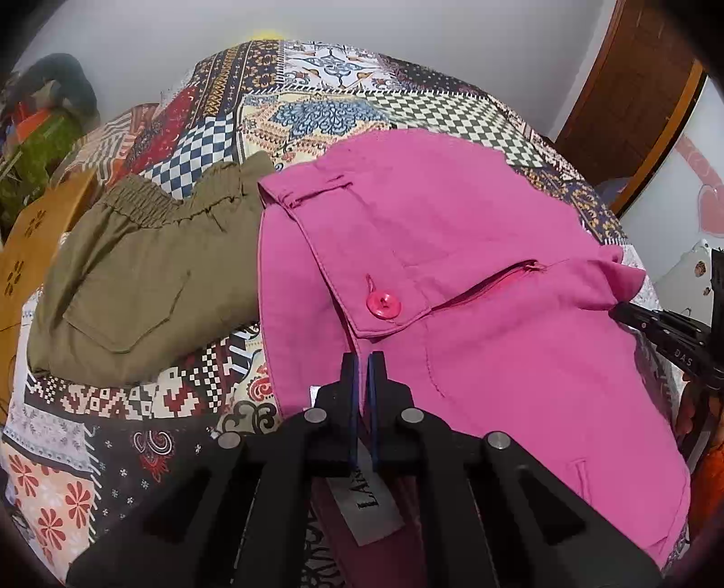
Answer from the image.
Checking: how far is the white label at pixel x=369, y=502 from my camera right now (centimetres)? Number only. 7.5
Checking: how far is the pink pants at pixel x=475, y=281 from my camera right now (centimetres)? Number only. 14.3
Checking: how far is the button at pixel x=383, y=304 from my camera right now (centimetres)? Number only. 12.7
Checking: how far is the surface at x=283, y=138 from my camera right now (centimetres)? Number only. 25.5
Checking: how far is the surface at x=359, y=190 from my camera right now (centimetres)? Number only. 17.4
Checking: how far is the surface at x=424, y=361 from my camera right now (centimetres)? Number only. 12.2
